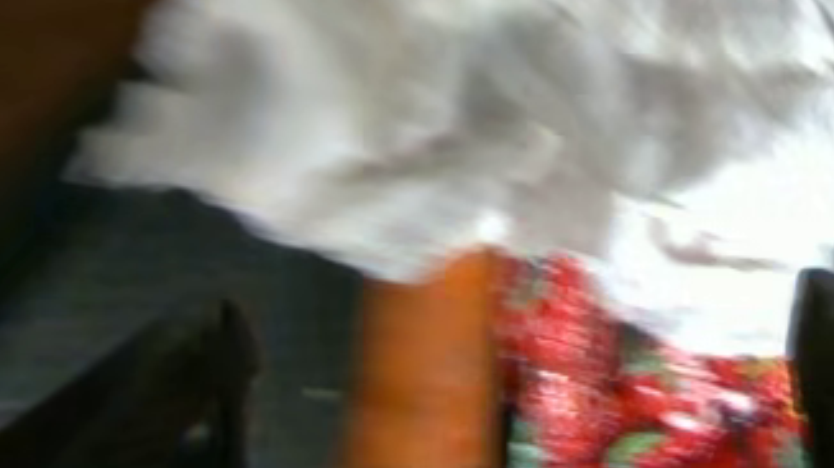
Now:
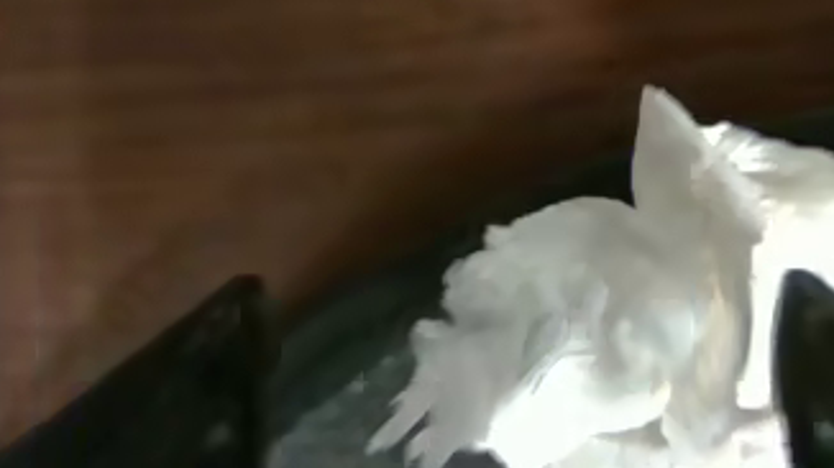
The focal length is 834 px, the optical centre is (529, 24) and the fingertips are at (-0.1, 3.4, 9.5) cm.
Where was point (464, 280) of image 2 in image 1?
[159, 34]
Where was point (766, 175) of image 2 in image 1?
out of view
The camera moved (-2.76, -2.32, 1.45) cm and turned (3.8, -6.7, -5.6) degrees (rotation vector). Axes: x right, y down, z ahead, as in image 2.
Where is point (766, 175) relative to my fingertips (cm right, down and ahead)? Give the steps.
In image 1: out of view, so can't triangulate
Depth by eye ≈ 9.8 cm
Right of the camera = (x − centre x) × depth ÷ focal length = (766 − 529) × 9.8 ÷ 834 = 2.8 cm
Down from the camera = (y − centre y) × depth ÷ focal length = (175 − 24) × 9.8 ÷ 834 = 1.8 cm
Offset = (right, down, depth) − fingertips = (2.8, 1.8, 9.8) − (-0.1, 3.4, 9.5) = (2.9, -1.6, 0.3) cm
Would the fingertips close on that exact spot? maybe
